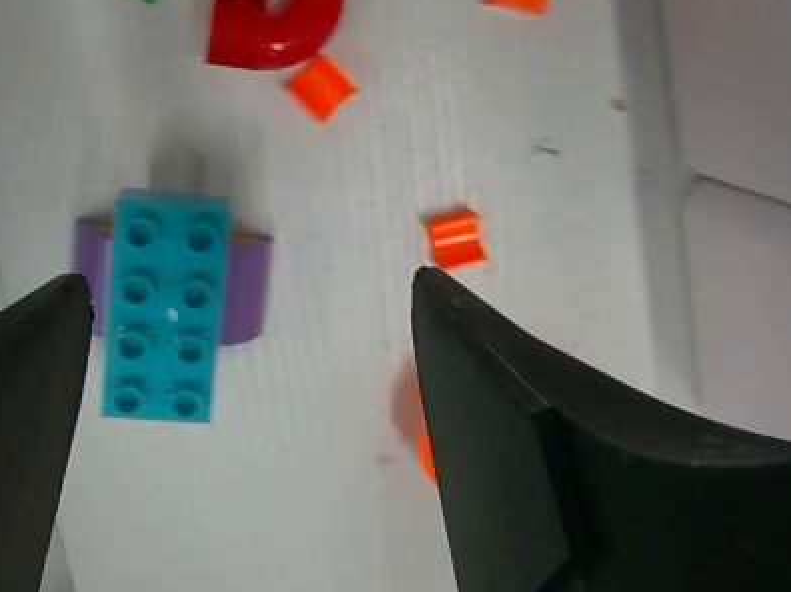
Q: Measuring sideways from the cyan two-by-four plastic brick located at (169, 265), which edge of the frame, left or right, could a ruler reach in the shortest distance?
(1) left (2) right
A: (1)
Q: Which side border of the image, left or right, has more space between it and the cyan two-by-four plastic brick located at (169, 265)?
(1) left (2) right
A: (2)
